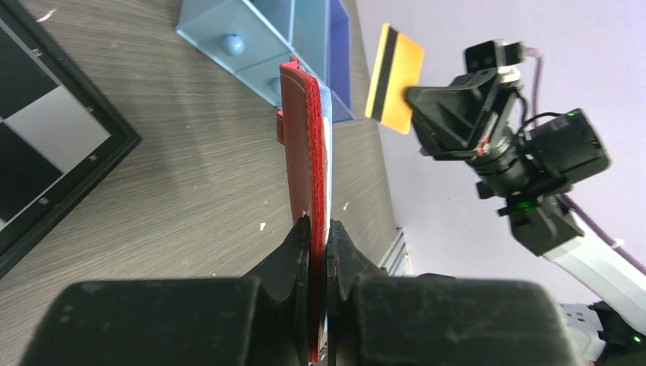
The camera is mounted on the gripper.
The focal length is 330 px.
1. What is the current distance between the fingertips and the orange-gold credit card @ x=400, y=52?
21.0 cm
